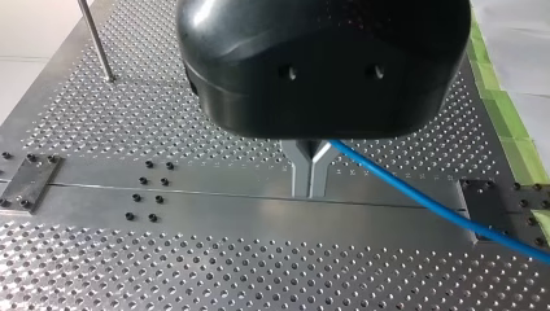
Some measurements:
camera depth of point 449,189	55.8cm
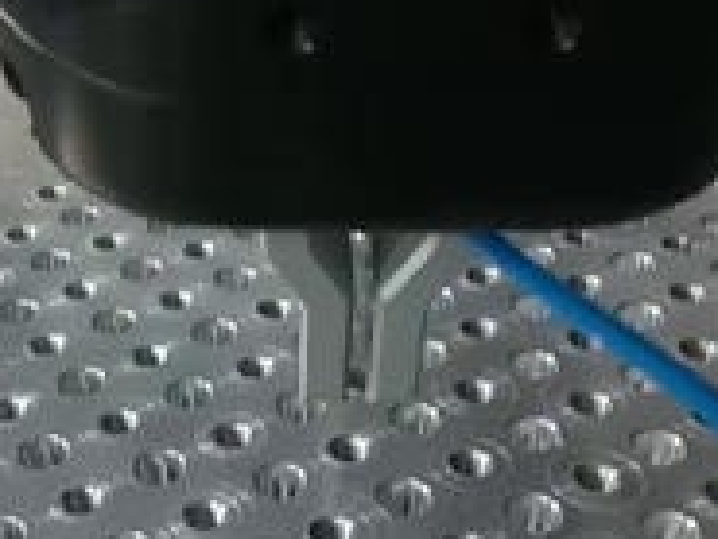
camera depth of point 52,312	22.9cm
